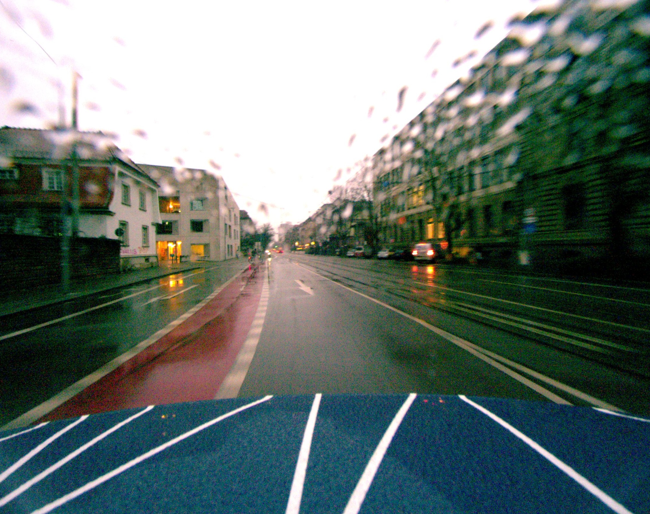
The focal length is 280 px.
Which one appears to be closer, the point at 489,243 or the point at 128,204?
the point at 128,204

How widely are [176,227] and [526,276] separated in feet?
139

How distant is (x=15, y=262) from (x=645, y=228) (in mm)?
30754

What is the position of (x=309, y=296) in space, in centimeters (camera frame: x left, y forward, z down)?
(55, 1003, 139)

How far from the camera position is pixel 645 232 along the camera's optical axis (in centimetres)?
1597

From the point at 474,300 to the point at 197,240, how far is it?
1605 inches

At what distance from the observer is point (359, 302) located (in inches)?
329

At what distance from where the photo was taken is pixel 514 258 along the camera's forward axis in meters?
24.4

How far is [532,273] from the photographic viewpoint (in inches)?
619

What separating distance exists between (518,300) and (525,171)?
782 inches

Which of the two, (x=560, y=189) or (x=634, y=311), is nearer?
(x=634, y=311)

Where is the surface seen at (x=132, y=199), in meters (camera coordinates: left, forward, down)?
(15.87, 22.67, -4.74)

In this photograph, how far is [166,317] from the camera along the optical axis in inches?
291

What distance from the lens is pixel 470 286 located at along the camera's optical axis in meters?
11.2

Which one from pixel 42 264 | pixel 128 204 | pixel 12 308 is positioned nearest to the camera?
pixel 12 308

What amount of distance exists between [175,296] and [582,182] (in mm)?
25255

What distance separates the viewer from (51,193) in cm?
1829

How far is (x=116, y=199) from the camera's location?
1964 cm

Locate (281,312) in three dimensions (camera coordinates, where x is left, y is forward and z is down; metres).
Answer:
(1.20, 7.62, 1.52)

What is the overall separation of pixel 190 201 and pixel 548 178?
41832 millimetres

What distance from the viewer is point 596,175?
59.7 ft

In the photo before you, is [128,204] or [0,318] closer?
[0,318]

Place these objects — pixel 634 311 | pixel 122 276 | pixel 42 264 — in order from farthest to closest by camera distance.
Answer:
pixel 122 276 → pixel 42 264 → pixel 634 311
